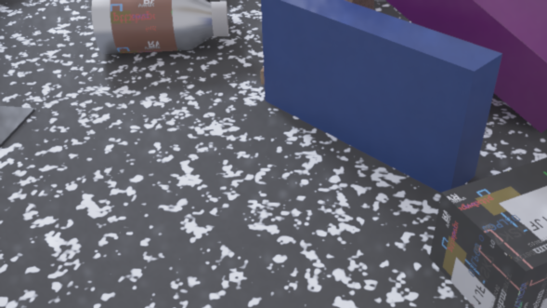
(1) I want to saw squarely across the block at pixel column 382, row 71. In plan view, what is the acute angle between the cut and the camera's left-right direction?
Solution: 42°
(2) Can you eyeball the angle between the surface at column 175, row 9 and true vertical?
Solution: 43°
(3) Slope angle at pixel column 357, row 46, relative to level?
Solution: 90°
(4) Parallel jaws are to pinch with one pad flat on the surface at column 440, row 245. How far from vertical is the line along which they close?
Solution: 90°
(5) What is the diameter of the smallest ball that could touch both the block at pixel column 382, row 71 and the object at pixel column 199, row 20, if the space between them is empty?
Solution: 8.6 cm
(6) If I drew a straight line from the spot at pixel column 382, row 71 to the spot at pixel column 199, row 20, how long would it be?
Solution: 21.0 cm
